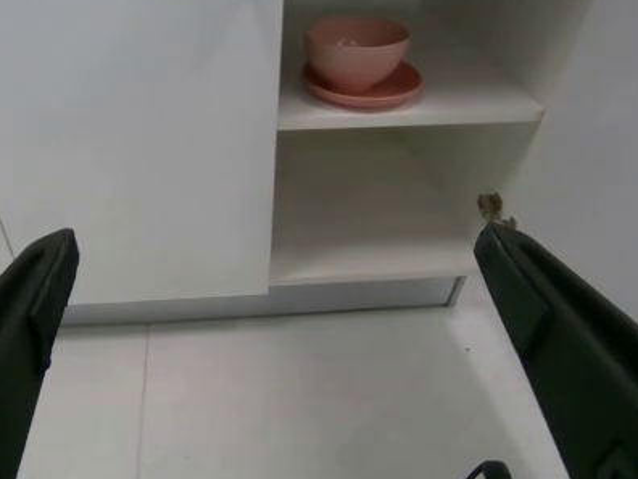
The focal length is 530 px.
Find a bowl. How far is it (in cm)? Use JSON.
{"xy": [358, 65], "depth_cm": 69.4}
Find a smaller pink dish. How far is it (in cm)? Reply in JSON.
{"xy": [397, 89], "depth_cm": 72.8}
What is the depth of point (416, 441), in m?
0.797
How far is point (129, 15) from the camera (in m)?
0.576
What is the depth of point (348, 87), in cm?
72.0
